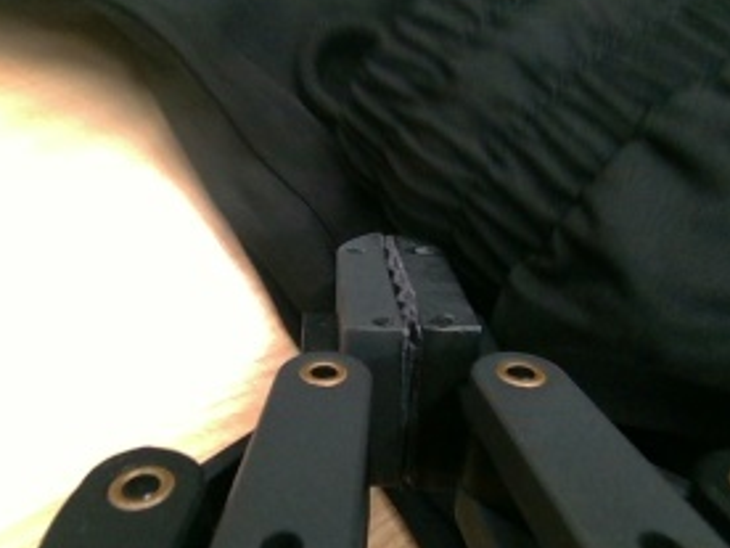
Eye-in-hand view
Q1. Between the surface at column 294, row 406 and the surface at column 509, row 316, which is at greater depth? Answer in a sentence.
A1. The surface at column 509, row 316 is more distant.

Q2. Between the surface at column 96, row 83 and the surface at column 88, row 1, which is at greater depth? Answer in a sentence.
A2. The surface at column 96, row 83 is more distant.

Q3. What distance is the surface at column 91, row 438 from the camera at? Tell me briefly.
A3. Roughly 3.9 inches.

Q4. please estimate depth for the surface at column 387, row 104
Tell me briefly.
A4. Looks like 4.6 inches.

